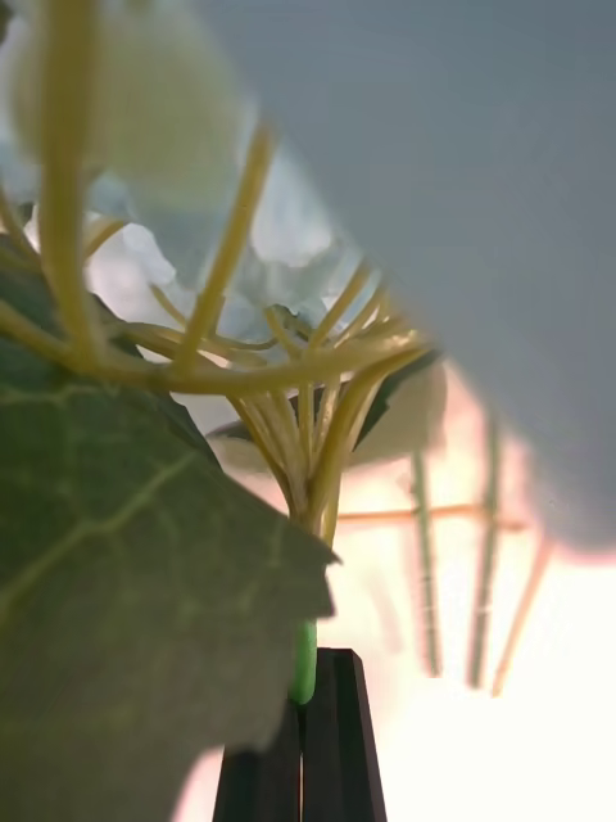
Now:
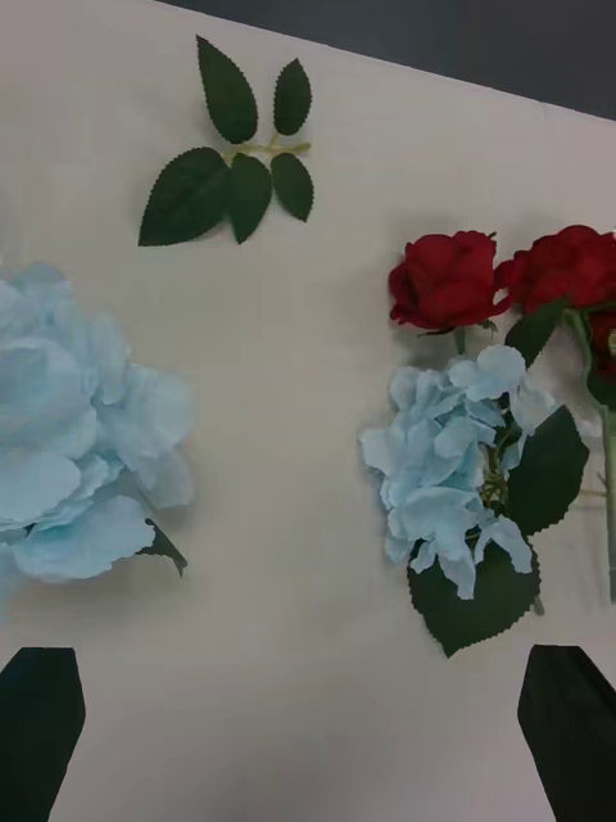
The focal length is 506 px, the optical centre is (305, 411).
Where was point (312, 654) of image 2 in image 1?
out of view
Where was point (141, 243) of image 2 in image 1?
out of view
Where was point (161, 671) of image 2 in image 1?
out of view
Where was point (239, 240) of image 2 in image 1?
out of view
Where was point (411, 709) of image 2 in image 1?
out of view
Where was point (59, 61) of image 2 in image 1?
out of view
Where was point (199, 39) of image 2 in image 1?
out of view
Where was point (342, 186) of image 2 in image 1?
out of view
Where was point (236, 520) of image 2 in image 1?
out of view
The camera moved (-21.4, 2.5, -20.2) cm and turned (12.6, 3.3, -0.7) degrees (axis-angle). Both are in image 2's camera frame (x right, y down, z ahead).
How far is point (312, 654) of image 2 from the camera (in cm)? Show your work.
Match in image 1: out of view, so can't triangulate
Estimated depth ~ 32.7 cm
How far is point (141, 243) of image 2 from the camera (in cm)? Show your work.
Match in image 1: out of view, so can't triangulate
Estimated depth ~ 30.3 cm
